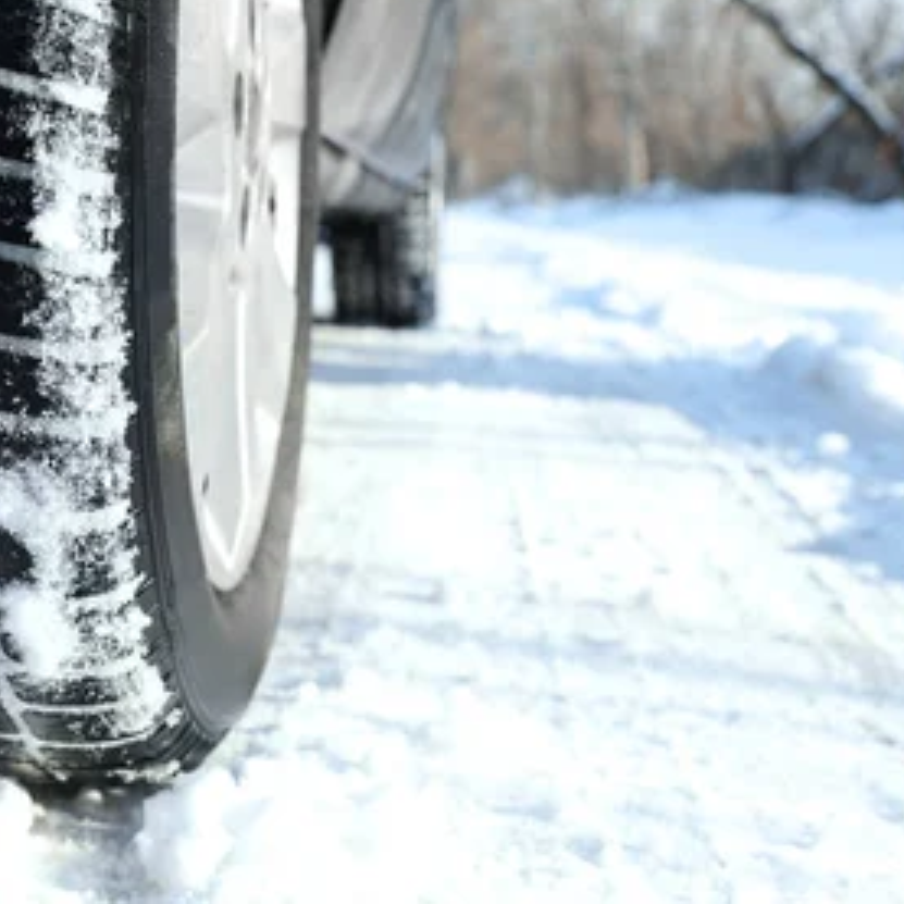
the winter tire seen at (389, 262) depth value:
15.8 feet
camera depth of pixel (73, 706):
5.2 feet
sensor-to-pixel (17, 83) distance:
4.9 feet
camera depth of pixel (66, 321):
4.9 feet
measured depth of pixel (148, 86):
5.0 feet
